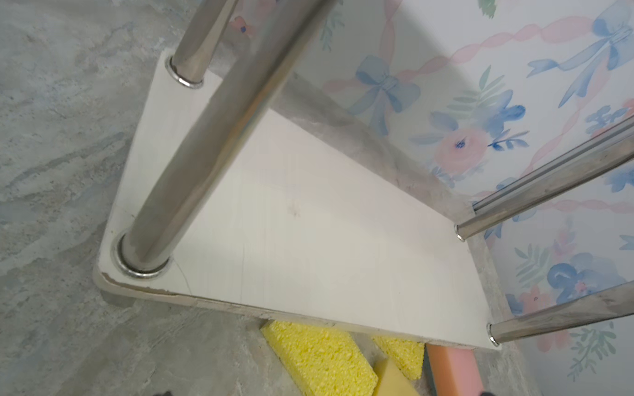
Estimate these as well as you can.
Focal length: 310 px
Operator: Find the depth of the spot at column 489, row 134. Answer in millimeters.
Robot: About 708 mm.
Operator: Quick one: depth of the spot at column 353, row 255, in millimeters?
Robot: About 303 mm.
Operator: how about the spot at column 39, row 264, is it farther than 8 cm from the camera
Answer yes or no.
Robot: Yes.
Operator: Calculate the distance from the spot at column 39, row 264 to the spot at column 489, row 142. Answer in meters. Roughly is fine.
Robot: About 0.80 m.
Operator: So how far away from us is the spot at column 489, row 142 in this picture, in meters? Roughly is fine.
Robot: About 0.72 m.
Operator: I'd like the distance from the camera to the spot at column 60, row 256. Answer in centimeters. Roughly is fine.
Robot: About 21 cm.
